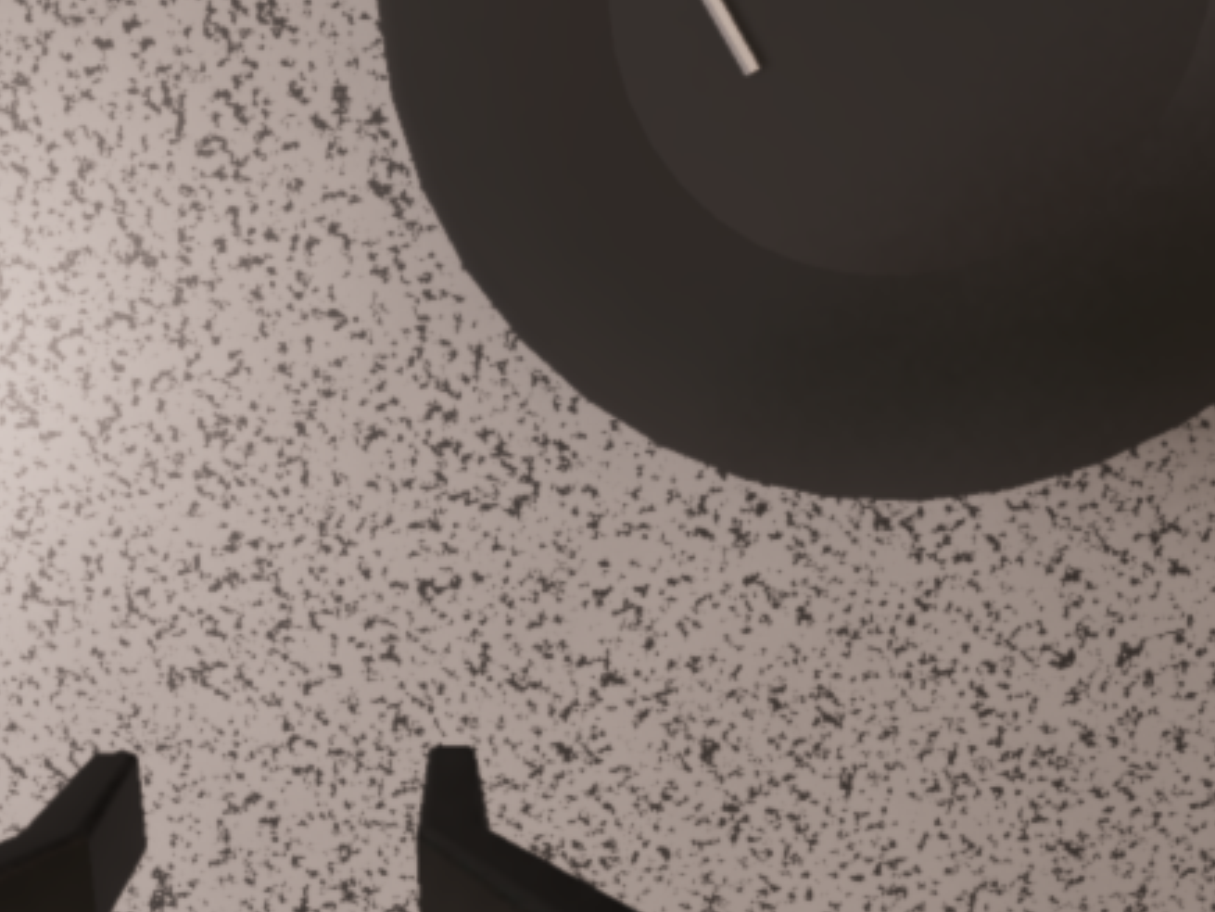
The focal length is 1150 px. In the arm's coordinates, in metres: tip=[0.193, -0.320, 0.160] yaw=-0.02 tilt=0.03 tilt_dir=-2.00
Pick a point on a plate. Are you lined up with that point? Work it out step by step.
Plate: at (938, 101)
Going straight down, the gripper lands at: (403, 472)
Offset right in the picture ≈ 0.109 m
Offset up in the picture ≈ 0.074 m
Picture right, in the arm's axes = (cos(yaw), sin(yaw)) = (cos(-0.02), sin(-0.02)) = (1.000, -0.020)
Picture up, in the arm's axes = (-sin(yaw), cos(yaw)) = (0.020, 1.000)
Move = offset right × picture right + offset up × picture up = 0.109 × (1.000, -0.020) + 0.074 × (0.020, 1.000) = (0.110, 0.072) m
Goal = tip + move = (0.193, -0.320) + (0.110, 0.072) = (0.303, -0.248) m
Length of the move = √(0.110² + 0.072²) = 0.131 m
Lined up (within 0.02 m)? 0.131 ≥ 0.02, so no
